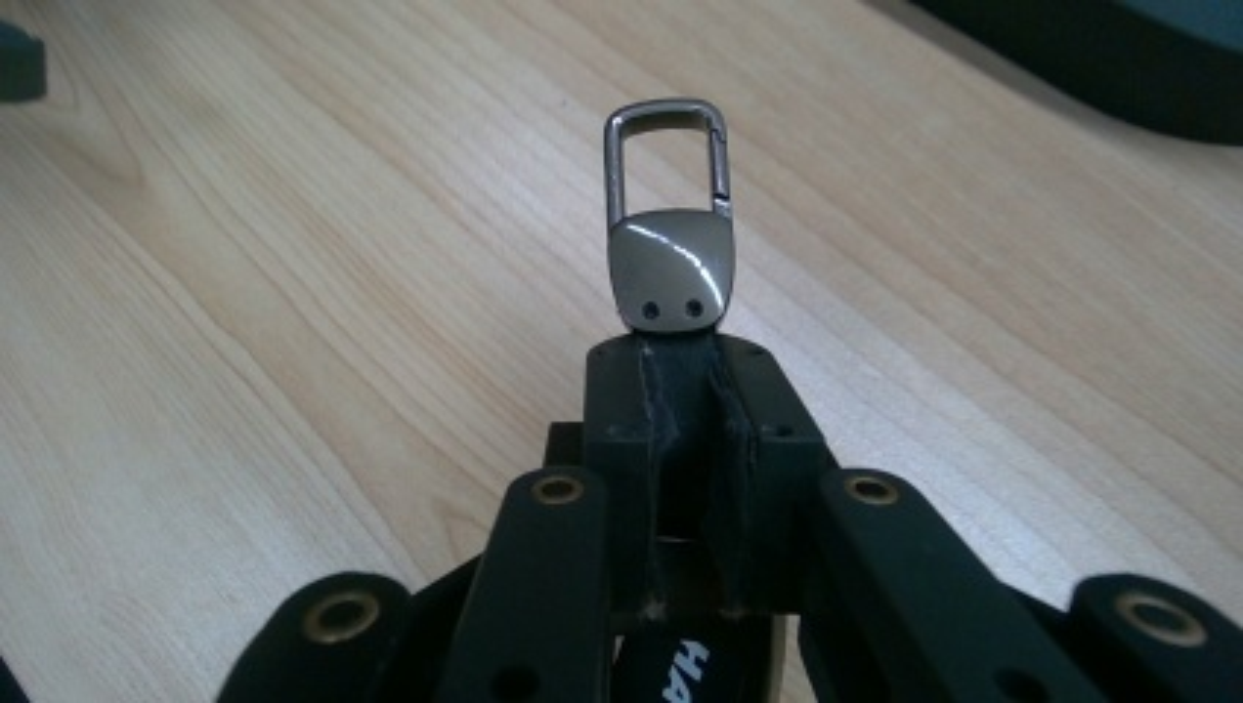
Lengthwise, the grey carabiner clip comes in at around 3.1 centimeters.
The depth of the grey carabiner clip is 8.1 centimeters.
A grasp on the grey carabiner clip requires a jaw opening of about 1.6 centimeters.
